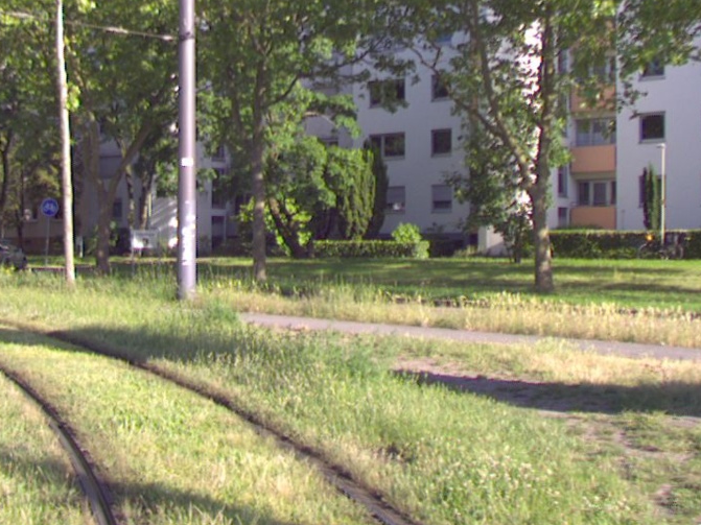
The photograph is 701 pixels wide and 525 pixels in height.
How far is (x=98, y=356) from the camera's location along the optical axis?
10.8 m

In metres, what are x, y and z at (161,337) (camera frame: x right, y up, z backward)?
(-2.30, -0.89, -12.53)

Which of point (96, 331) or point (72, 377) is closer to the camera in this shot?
point (72, 377)

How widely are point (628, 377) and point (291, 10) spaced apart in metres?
20.8

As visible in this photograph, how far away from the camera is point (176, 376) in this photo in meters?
9.52

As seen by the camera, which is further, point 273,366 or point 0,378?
point 273,366

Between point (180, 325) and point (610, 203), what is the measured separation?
1531 inches

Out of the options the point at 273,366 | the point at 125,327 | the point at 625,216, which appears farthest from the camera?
the point at 625,216

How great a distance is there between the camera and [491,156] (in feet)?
133

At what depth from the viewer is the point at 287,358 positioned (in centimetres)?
981

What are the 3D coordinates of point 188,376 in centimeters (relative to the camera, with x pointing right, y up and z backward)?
(-151, -103, -959)

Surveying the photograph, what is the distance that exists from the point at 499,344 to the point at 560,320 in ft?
10.0

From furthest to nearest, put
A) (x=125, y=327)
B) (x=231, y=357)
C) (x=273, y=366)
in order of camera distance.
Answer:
(x=125, y=327) > (x=231, y=357) > (x=273, y=366)

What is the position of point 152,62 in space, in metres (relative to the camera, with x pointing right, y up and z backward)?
(-6.59, 6.48, -33.90)

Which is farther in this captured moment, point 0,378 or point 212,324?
point 212,324

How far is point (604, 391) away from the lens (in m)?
8.65

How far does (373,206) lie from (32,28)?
67.7 feet

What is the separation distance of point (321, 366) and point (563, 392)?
6.49 ft

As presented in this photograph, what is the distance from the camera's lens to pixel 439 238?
50286 mm

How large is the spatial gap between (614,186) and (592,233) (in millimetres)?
9692

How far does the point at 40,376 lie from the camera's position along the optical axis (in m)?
9.40

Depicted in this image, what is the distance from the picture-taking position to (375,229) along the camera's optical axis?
171 feet

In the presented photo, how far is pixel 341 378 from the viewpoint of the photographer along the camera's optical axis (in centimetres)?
867
